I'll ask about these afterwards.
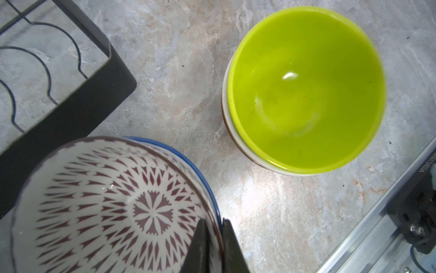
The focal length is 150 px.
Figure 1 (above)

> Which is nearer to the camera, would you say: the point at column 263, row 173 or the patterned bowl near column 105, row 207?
patterned bowl near column 105, row 207
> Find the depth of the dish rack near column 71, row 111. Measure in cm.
11.3
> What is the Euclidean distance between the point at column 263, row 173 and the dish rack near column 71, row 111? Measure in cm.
19.2
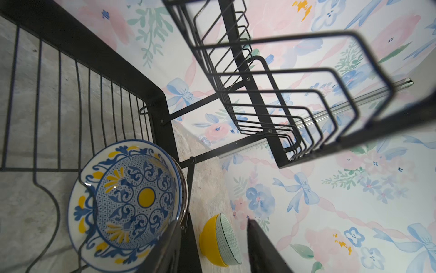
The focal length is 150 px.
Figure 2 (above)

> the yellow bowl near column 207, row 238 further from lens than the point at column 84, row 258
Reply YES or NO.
YES
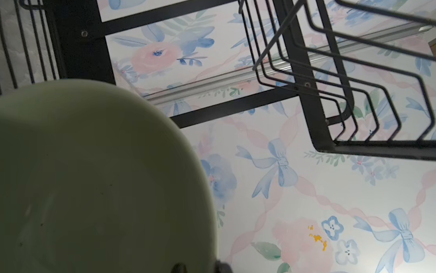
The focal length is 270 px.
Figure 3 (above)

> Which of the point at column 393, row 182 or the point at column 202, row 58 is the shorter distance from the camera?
point at column 202, row 58
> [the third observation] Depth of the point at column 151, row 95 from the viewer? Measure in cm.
78.5
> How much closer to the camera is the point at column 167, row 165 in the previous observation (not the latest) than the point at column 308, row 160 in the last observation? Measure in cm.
65.5
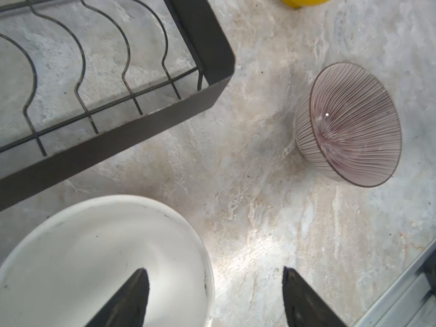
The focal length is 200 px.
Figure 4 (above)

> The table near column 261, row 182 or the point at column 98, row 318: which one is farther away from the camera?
table near column 261, row 182
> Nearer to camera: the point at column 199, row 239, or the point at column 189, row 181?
point at column 199, row 239
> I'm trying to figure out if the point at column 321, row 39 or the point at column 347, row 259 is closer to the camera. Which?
point at column 347, row 259
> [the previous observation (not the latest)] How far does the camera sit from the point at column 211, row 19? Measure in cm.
51.5
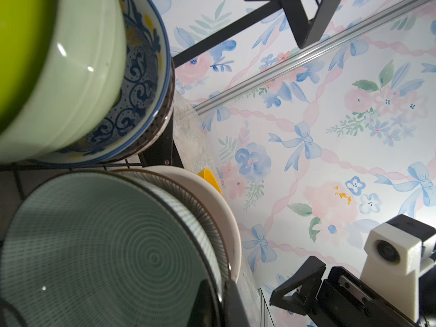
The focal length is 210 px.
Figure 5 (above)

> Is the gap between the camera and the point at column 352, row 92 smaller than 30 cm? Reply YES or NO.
NO
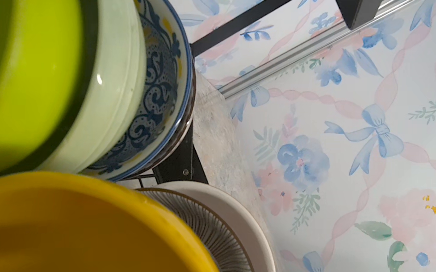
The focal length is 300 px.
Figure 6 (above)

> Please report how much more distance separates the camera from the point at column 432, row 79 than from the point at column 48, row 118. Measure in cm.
63.6
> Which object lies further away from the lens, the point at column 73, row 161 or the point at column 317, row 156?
point at column 317, row 156
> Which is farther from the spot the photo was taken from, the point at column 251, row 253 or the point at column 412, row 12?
point at column 412, row 12
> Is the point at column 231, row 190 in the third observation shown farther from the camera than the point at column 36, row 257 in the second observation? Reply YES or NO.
YES
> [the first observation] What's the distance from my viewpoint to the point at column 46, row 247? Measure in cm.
9.1
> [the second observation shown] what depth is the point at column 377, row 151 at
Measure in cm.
64.5
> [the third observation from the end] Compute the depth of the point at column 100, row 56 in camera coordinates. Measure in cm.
17.1
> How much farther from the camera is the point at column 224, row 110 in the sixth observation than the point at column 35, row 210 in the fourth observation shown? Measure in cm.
64.6
